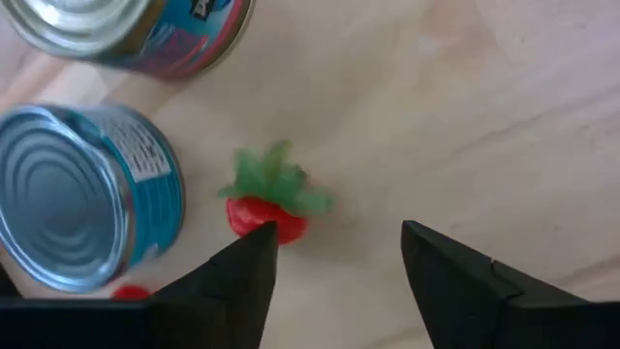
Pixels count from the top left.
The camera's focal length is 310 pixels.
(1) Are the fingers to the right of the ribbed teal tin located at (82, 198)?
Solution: Yes
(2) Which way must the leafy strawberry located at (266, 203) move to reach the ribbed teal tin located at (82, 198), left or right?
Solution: Left
